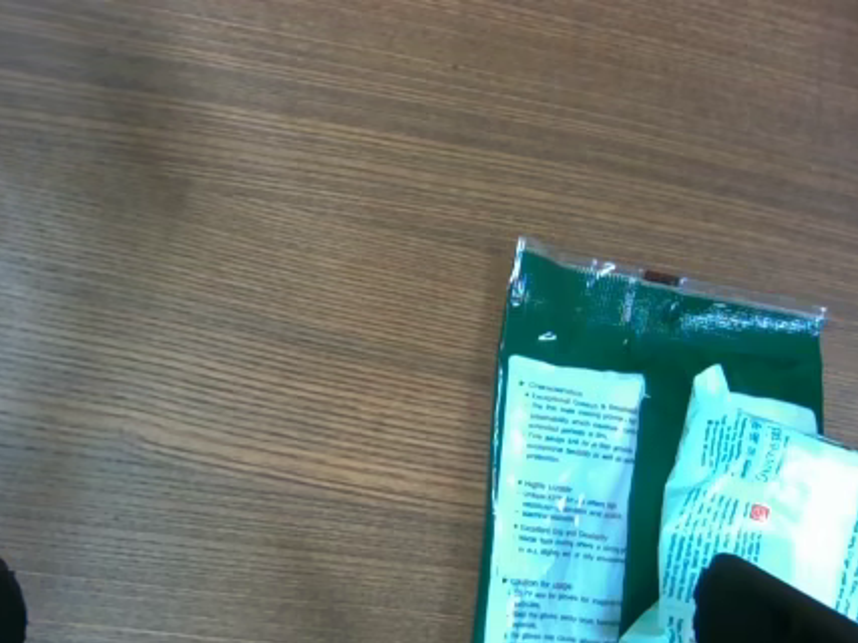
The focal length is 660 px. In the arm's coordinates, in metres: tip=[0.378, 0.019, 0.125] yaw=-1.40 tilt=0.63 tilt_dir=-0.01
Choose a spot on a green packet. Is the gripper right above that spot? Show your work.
Green packet: at (617, 330)
Where the gripper would land: (310, 523)
Offset right in the picture ~ 0.114 m
Offset up in the picture ~ 0.071 m
Picture right, in the arm's axes = (cos(yaw), sin(yaw)) = (cos(-1.40), sin(-1.40)) = (0.170, -0.985)
Picture up, in the arm's axes = (-sin(yaw), cos(yaw)) = (0.985, 0.170)
Move = offset right * picture right + offset up * picture up = 0.114 * (0.170, -0.985) + 0.071 * (0.985, 0.170) = (0.089, -0.100) m
Target = tip + move = (0.378, 0.019) + (0.089, -0.100) = (0.467, -0.081) m
Length of the move = sqrt(0.089**2 + (-0.100)**2) = 0.134 m
Lined up (within 0.02 m)? 0.134 >= 0.02, so no
